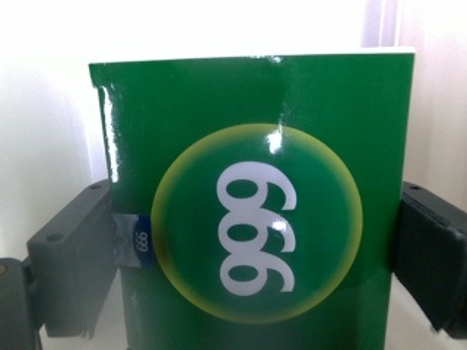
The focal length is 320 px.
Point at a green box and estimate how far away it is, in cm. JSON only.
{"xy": [256, 212], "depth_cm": 7.0}
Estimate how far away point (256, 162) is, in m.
0.067
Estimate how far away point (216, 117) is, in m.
0.065
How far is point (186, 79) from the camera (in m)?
0.064
